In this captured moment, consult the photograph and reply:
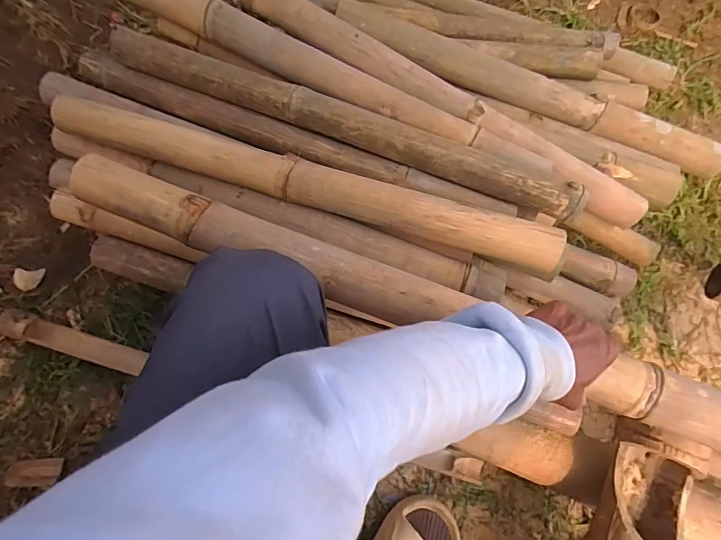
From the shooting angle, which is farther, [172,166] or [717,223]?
[717,223]

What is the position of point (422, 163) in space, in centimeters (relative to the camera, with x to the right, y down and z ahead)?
(8.3, -14.3, 58.8)

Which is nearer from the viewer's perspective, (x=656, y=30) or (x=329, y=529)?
(x=329, y=529)

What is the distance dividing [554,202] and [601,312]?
0.222 m

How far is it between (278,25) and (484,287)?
479 mm

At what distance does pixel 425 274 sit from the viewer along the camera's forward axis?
1.832 ft

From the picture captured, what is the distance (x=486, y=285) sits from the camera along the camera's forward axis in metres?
0.556

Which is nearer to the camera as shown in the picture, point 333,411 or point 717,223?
point 333,411

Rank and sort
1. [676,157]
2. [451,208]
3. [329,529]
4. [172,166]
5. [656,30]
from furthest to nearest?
1. [656,30]
2. [676,157]
3. [172,166]
4. [451,208]
5. [329,529]

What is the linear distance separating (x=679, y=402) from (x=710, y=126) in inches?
27.31

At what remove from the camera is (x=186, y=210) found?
46.7cm

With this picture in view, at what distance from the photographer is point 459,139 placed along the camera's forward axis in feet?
2.014

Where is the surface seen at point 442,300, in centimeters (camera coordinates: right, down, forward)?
(8.5, 3.1, 45.5)

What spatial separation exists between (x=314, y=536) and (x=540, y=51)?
80.4cm

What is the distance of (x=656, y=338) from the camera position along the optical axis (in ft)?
2.359

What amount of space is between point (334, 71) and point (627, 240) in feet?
1.751

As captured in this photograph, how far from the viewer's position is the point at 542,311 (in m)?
0.434

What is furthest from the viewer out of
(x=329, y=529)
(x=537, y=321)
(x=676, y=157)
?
(x=676, y=157)

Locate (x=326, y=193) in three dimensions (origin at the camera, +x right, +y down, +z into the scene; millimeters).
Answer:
(-44, -98, 559)

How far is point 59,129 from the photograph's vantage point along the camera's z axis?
0.618 meters

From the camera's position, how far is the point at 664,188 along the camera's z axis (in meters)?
0.671

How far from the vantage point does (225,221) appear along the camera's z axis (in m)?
0.461

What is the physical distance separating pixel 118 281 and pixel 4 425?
266 millimetres
